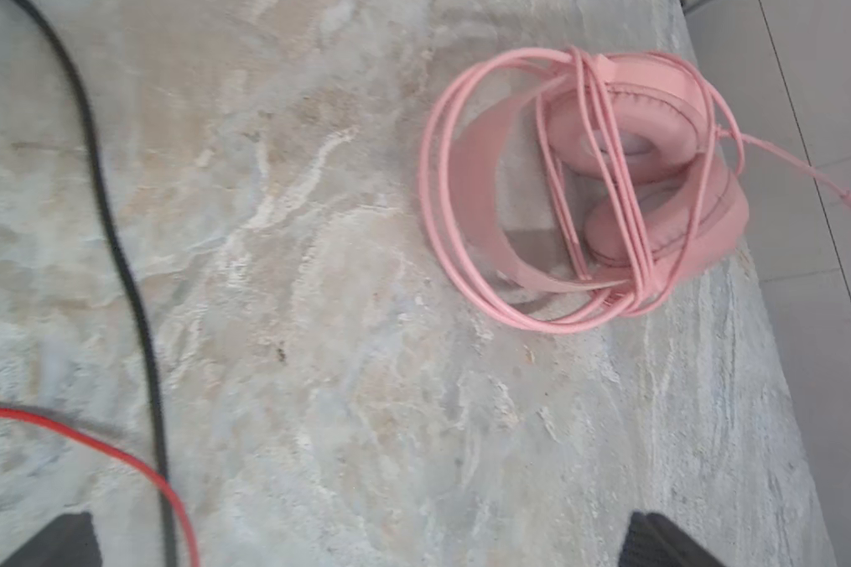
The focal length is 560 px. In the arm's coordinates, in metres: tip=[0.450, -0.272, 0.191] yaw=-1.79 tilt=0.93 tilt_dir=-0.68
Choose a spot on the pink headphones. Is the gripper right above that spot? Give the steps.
Pink headphones: pixel (624, 111)
Spot straight below the gripper: (139, 477)
Gap right in the picture ≈ 0.256 m
Gap up in the picture ≈ 0.193 m
Picture right, in the arm's axes = (cos(yaw), sin(yaw)) = (cos(-1.79), sin(-1.79)) = (-0.217, -0.976)
Picture up, in the arm's axes = (-sin(yaw), cos(yaw)) = (0.976, -0.217)
Move = gap right · picture right + gap up · picture up = 0.256 · (-0.217, -0.976) + 0.193 · (0.976, -0.217) = (0.133, -0.292) m
Goal = tip + move = (0.450, -0.272) + (0.133, -0.292) = (0.583, -0.564) m
Distance to move = √(0.133² + (-0.292)²) = 0.321 m
Lined up (within 0.02 m)? 0.321 ≥ 0.02, so no
